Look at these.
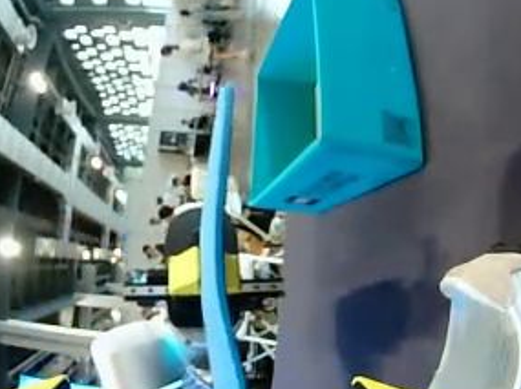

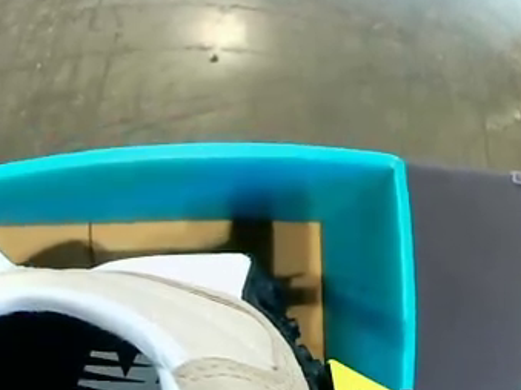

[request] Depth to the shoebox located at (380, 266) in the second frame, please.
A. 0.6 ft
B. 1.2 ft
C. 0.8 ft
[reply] A.
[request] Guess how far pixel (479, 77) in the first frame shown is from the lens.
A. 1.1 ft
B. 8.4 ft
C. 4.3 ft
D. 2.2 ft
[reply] A.
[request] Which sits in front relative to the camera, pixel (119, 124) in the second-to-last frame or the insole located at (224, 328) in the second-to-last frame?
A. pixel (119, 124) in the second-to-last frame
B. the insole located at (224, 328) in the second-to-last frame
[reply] B.
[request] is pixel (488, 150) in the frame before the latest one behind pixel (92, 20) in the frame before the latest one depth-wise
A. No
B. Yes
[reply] A.
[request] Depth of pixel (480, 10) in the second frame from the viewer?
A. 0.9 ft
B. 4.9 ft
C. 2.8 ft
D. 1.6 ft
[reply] B.
